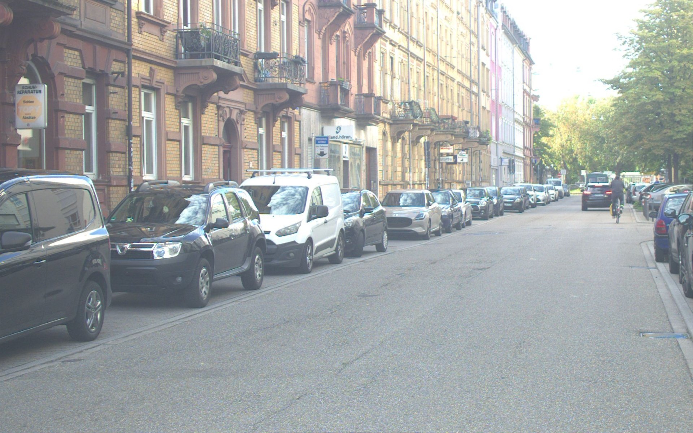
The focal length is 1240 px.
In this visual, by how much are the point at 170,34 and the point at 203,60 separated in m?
1.11

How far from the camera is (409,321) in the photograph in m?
14.3

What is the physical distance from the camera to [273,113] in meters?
36.3

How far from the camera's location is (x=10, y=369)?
11.3 metres

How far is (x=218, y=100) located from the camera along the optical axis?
3114cm

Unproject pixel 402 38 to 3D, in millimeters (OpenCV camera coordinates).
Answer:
(2689, -7901, 56684)

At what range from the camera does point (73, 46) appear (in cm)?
2325

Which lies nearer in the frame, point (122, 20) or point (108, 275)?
point (108, 275)

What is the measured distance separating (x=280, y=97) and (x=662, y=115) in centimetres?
4354

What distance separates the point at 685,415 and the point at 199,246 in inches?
342

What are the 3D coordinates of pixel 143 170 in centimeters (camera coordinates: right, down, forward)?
(-431, -89, 2659)

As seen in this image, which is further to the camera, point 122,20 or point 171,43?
point 171,43

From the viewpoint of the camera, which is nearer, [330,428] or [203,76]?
[330,428]

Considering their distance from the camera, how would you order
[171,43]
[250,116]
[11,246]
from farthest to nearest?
[250,116] → [171,43] → [11,246]

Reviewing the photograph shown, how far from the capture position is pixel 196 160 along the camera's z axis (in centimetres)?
3087

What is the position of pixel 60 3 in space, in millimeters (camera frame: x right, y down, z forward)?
(-4659, -3402, 20319)

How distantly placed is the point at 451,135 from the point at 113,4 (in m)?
46.0

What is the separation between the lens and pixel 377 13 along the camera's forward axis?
160 ft

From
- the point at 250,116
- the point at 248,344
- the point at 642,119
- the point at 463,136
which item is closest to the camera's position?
the point at 248,344

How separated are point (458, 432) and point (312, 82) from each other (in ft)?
97.7

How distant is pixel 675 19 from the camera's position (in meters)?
67.0

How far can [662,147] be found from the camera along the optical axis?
2933 inches

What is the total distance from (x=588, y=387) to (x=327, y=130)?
33.0 metres
